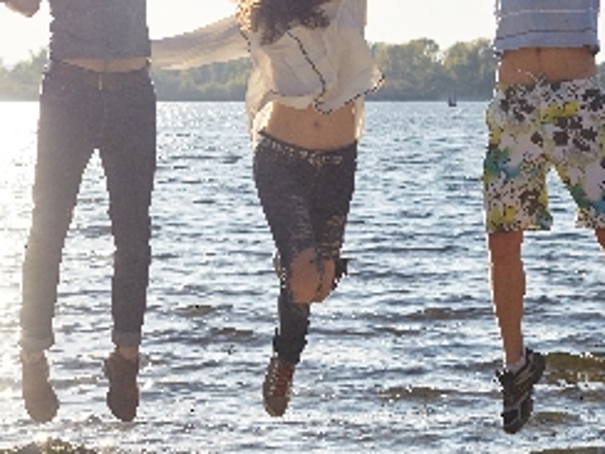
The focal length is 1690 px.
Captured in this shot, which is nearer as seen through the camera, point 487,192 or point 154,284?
point 487,192

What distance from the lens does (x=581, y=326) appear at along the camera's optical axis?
84.5ft

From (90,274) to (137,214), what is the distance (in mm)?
26490

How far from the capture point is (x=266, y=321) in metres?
26.6

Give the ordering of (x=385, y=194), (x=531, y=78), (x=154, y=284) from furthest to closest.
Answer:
1. (x=385, y=194)
2. (x=154, y=284)
3. (x=531, y=78)

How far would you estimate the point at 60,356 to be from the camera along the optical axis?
2253 cm

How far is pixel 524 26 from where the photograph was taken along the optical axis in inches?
333

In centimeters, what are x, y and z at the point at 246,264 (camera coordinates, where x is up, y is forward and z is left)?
(-80, 3640, 120)

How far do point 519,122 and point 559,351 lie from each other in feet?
48.7

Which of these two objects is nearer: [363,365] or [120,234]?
[120,234]

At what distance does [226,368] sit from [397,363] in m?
2.20

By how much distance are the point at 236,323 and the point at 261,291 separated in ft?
15.3

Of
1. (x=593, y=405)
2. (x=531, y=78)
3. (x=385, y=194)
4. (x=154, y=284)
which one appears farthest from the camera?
(x=385, y=194)

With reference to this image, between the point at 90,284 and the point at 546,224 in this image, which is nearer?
the point at 546,224

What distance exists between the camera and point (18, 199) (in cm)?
7062

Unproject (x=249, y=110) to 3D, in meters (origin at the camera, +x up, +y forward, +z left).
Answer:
(0.63, 9.16, 0.29)

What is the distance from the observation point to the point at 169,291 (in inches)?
1211

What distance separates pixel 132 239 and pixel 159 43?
109 centimetres

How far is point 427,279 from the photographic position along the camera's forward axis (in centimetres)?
3274

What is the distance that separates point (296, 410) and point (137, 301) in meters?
9.66

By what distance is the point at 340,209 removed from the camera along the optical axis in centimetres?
893

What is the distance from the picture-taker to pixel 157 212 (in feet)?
179

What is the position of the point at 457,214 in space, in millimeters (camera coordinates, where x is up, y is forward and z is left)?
(402, 53346, -4847)
